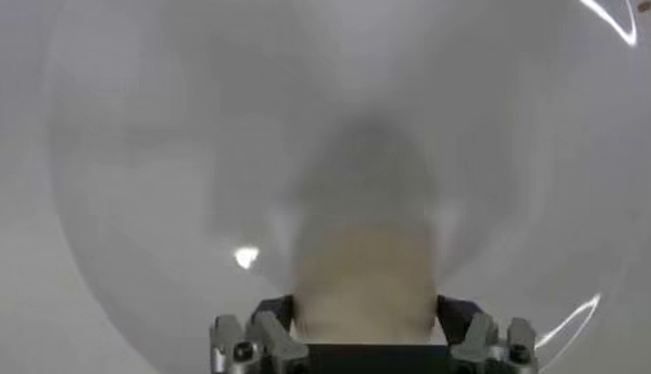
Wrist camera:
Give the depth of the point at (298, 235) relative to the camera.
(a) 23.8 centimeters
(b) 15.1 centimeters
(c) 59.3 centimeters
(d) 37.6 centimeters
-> a
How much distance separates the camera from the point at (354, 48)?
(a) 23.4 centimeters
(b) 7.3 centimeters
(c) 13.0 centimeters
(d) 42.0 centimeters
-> a
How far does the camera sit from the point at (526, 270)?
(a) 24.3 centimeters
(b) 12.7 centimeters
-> a
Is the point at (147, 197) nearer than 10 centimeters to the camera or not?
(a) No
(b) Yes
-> a
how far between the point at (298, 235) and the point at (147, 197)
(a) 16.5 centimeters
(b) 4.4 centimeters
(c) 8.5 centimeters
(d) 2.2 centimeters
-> c
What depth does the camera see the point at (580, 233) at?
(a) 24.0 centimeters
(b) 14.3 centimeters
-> a
